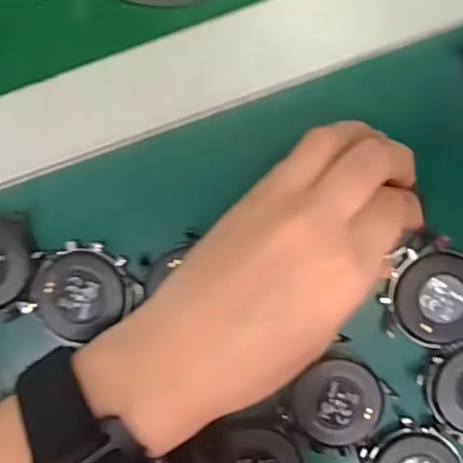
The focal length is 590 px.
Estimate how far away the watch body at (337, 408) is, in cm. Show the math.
Edge pixels: (304, 435), (371, 370)
Actual size: about 4.5 cm
Size in pixels = sqrt((371 - 304)^2 + (435 - 370)^2) = 93 px
Distance from the camera = focal length * actual size / size in pixels = 590 * 4.5 / 93 = 28.5 cm
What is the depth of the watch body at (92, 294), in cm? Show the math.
Edge pixels: (38, 318), (125, 258)
Actual size: about 5.0 cm
Size in pixels = sqrt((125 - 38)^2 + (318 - 258)^2) = 106 px
Distance from the camera = focal length * actual size / size in pixels = 590 * 5.0 / 106 = 27.8 cm
